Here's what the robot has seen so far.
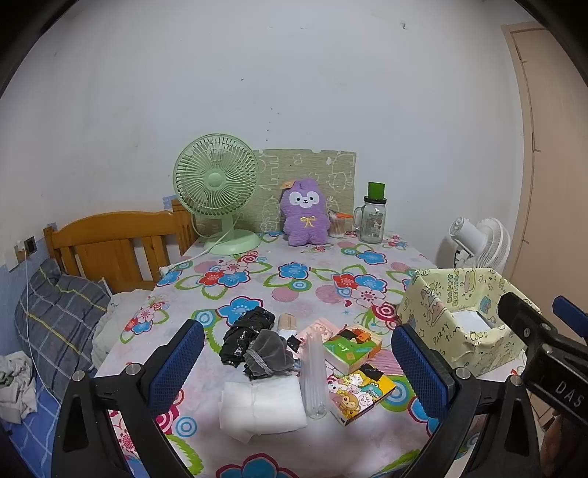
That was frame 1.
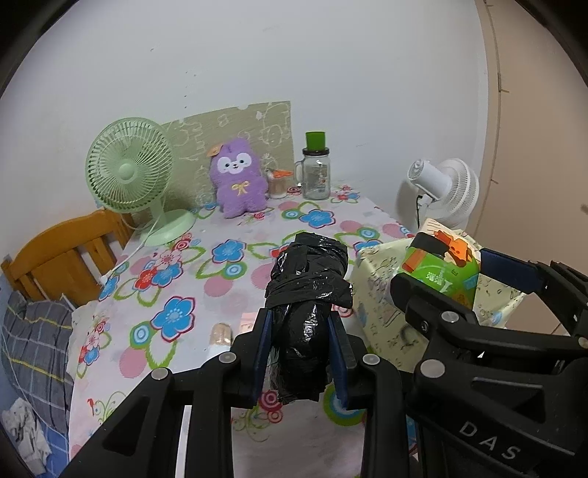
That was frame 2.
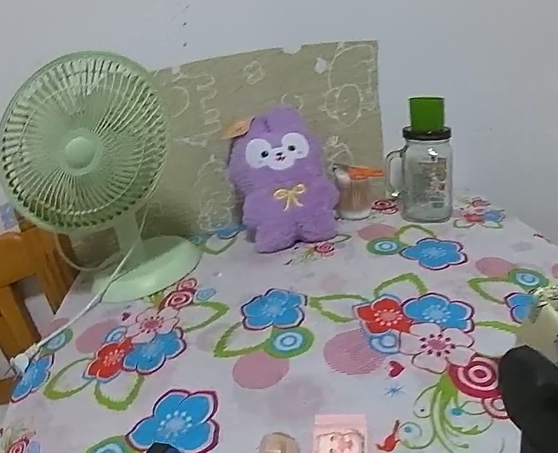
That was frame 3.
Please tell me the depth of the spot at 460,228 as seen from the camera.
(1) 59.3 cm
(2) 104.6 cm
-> 1
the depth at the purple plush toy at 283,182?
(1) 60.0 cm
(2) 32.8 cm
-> 1
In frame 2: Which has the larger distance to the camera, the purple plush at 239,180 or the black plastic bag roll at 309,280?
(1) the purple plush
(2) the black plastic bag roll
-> 1
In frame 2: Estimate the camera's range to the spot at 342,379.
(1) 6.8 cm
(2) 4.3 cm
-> 1
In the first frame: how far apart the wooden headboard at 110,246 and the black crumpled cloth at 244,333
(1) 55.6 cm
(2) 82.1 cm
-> 2
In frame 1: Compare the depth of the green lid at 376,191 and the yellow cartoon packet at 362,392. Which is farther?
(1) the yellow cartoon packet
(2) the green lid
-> 2
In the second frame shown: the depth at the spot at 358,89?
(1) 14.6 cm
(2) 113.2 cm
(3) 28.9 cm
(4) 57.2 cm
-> 4
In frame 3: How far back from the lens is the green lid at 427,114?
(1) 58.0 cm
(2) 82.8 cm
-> 1
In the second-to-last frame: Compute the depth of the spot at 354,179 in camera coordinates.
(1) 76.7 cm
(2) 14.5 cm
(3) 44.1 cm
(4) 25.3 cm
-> 1
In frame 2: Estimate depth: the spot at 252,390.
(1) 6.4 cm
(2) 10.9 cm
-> 1
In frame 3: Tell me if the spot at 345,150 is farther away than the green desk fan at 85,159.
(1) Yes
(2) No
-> 1
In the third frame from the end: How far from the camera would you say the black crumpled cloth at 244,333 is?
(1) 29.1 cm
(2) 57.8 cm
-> 1
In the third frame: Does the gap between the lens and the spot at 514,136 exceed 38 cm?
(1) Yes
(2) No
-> 1
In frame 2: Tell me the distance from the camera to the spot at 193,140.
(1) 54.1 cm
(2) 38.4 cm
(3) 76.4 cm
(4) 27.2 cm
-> 1
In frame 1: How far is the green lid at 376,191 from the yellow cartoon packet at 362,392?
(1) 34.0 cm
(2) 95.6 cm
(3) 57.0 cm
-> 3
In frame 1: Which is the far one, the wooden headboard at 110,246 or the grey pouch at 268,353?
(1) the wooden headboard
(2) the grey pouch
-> 1
